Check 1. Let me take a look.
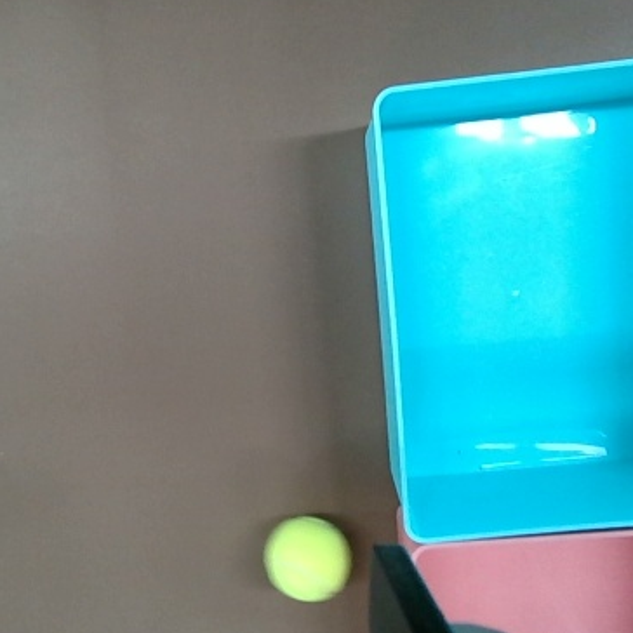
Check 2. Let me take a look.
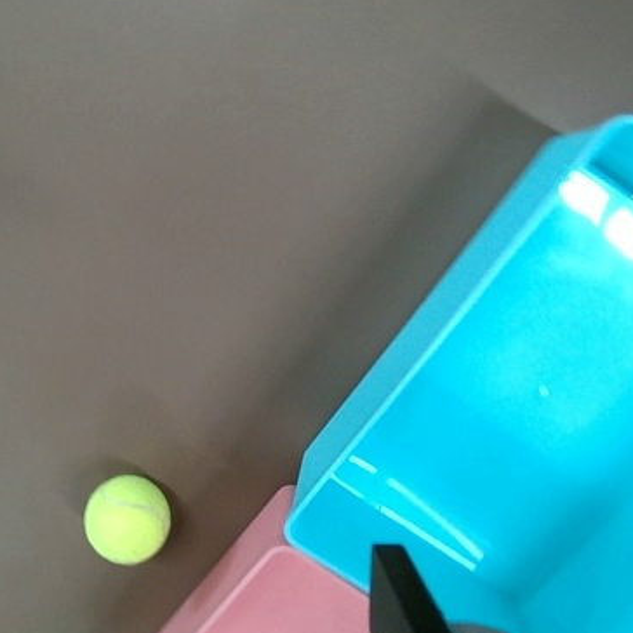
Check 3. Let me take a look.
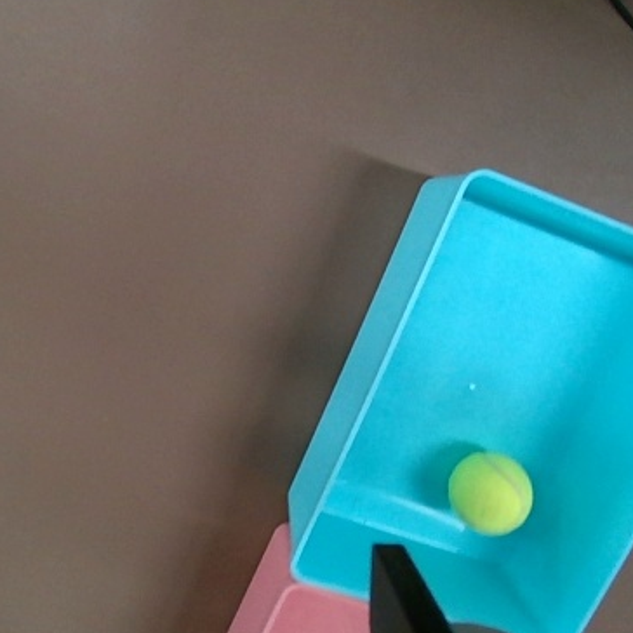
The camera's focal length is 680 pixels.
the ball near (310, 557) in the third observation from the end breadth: 76 mm
